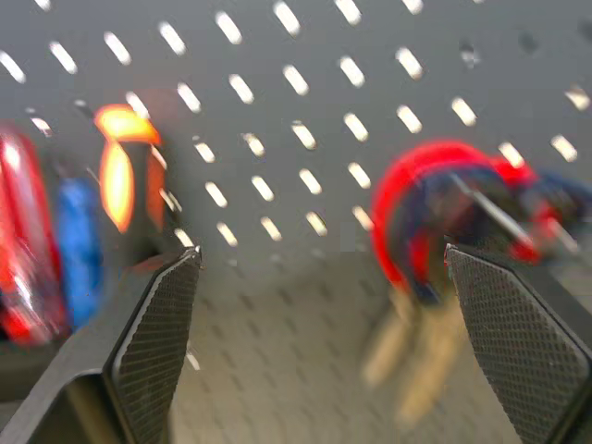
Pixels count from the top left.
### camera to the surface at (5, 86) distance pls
6.5 in

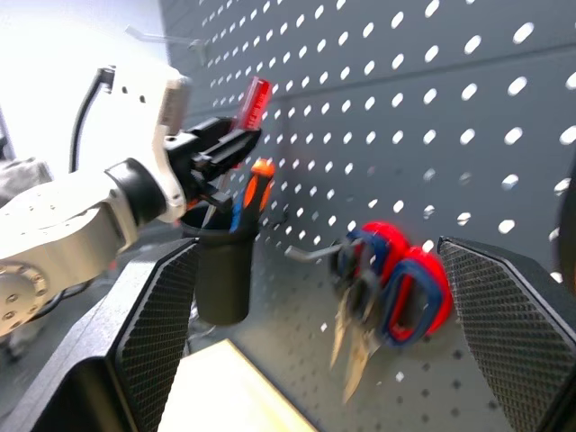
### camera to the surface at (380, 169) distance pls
10.0 in

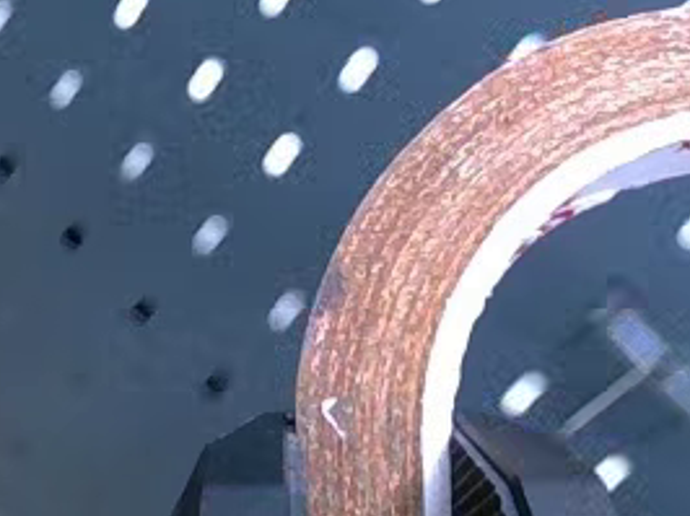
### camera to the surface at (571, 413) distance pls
7.5 in

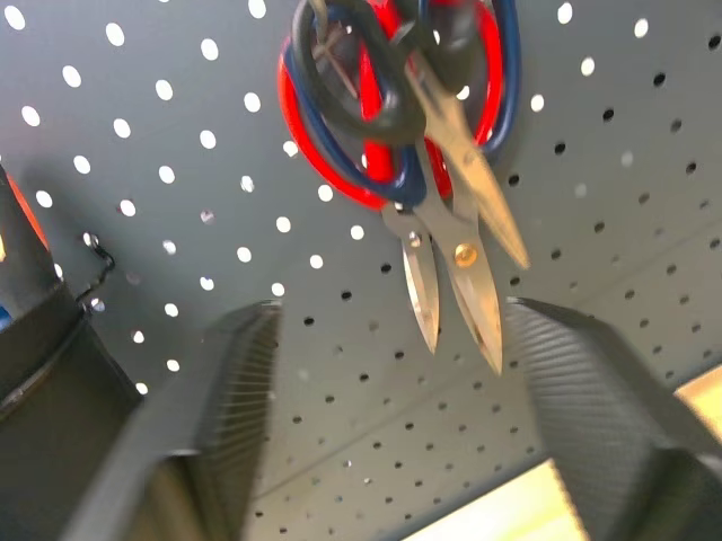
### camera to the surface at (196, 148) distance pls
6.8 in

